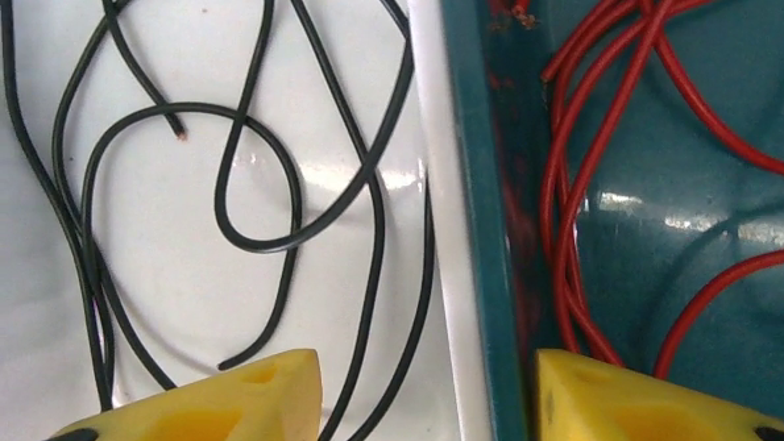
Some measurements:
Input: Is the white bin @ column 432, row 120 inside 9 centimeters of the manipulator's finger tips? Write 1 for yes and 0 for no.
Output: 1
